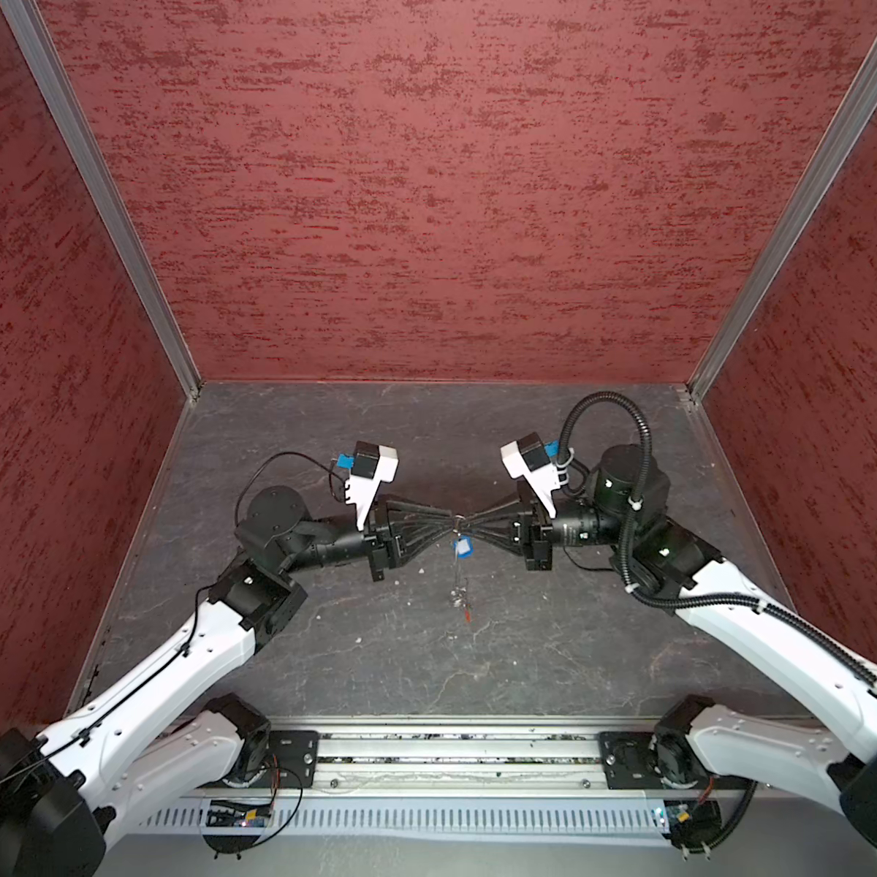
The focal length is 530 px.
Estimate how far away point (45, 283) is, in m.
0.788
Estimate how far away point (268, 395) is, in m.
1.218
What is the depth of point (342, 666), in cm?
84.4
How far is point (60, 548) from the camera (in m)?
0.823
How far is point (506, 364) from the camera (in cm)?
123.2
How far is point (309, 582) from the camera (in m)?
0.932
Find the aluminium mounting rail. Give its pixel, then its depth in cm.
(362, 758), 77.1 cm
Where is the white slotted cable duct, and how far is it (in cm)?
(303, 820), 71.4 cm
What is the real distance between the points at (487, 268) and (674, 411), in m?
0.552
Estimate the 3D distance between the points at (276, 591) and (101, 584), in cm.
56.4
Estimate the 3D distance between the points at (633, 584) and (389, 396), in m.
0.771
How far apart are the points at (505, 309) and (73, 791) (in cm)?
98.4
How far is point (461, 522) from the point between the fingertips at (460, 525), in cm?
0.8
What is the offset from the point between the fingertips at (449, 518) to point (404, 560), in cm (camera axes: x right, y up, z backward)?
-5.2, -4.5, 1.8
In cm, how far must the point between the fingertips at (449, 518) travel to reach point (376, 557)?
10.2
